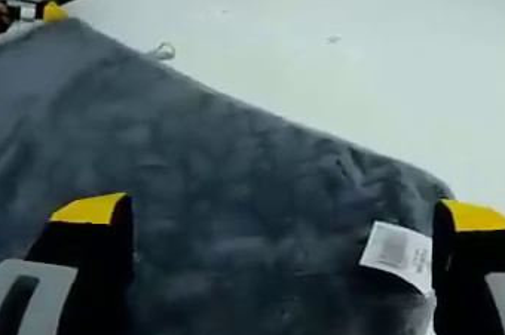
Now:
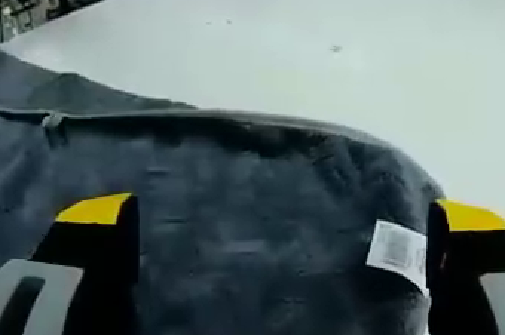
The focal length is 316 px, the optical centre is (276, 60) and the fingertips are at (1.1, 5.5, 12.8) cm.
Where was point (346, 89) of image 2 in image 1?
[346, 80]
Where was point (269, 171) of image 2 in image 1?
[265, 166]
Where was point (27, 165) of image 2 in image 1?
[21, 159]
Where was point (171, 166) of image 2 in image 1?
[166, 160]
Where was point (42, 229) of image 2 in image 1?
[36, 226]
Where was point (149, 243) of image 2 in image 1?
[143, 242]
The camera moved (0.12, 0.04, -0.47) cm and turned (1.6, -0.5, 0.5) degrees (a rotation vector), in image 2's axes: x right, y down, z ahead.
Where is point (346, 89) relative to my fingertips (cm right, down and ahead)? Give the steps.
Match in image 1: (346, 80)
Lens distortion: small
With the camera's turn undone = (346, 80) rotated by (-1.6, 0.5, -0.5) degrees = (349, 88)
Shift in x = 349 - 346 = 3 px, too small to triangulate
Estimated depth ≈ 31.6 cm
Right of the camera ≈ 7.2 cm
Down from the camera ≈ 2.9 cm
From the fingertips = (right, down, depth) - fingertips = (7.2, 2.9, 31.6) - (1.1, 5.5, 12.8) = (6.1, -2.6, 18.8) cm
Would the fingertips close on that exact spot? no
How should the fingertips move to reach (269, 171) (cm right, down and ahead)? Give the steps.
Match in image 1: (265, 166)
Lens distortion: small
With the camera's turn undone = (265, 166) rotated by (-1.6, 0.5, -0.5) degrees = (269, 176)
Shift in y = 176 - 171 = 5 px, too small to triangulate
Estimated depth ≈ 20.4 cm
Right of the camera ≈ -0.5 cm
Down from the camera ≈ 7.5 cm
From the fingertips = (right, down, depth) - fingertips = (-0.5, 7.5, 20.4) - (1.1, 5.5, 12.8) = (-1.6, 2.0, 7.6) cm
Would the fingertips close on that exact spot? no
